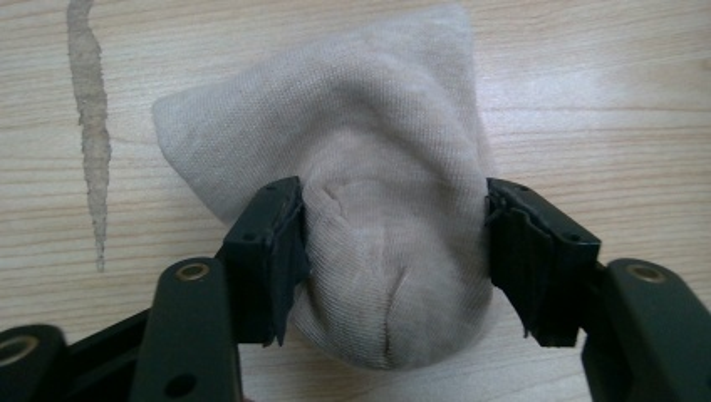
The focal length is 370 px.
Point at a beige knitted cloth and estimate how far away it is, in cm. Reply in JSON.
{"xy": [349, 114], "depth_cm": 9.2}
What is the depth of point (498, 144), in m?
0.121
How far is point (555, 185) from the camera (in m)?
0.123
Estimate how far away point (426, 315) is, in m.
0.092
